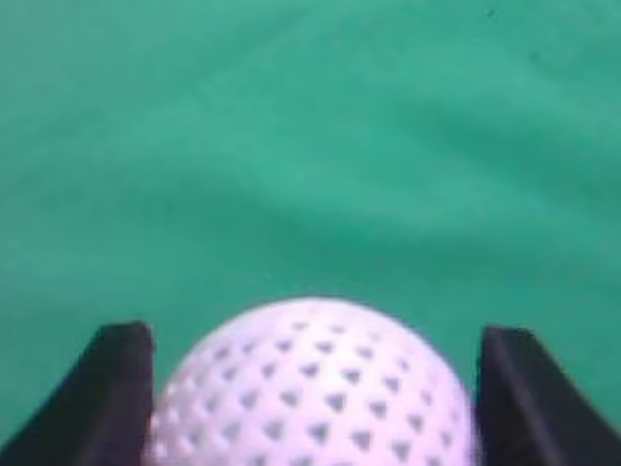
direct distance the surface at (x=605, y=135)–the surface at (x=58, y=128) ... 13.8 centimeters
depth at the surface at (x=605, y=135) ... 26.2 centimeters
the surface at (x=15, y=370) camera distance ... 24.7 centimeters
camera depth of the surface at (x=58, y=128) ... 24.7 centimeters
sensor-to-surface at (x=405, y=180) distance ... 25.6 centimeters
